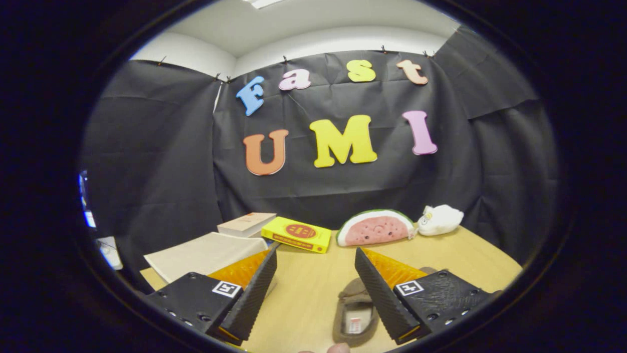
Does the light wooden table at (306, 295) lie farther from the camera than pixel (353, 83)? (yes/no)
no

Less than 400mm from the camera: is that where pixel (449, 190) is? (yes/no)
no

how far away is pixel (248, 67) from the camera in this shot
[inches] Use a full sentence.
Pixel (248, 67) has a depth from the camera of 42.8in.

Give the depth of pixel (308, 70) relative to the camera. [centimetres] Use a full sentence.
The range from the camera to pixel (308, 70) is 91.7cm.

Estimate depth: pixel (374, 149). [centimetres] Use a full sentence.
The z-distance from the camera to pixel (374, 149) is 83.5cm.

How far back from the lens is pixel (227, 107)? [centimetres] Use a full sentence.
Pixel (227, 107) is at a depth of 103.7cm.

